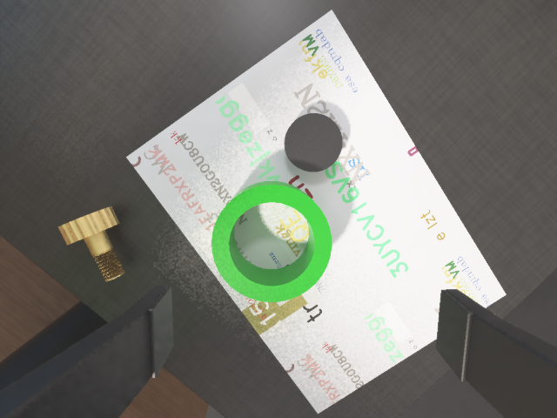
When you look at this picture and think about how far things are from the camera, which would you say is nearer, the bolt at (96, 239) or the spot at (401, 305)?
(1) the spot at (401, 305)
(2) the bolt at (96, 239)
(2)

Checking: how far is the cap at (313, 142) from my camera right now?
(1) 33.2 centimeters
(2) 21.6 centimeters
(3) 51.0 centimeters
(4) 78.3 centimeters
(1)

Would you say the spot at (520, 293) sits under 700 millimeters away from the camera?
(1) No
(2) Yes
(2)

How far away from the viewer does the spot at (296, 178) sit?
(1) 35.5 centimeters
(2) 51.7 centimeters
(1)

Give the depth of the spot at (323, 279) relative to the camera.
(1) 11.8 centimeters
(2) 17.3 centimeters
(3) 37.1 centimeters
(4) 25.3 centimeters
(3)

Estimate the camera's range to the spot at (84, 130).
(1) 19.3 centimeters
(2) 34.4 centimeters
(2)

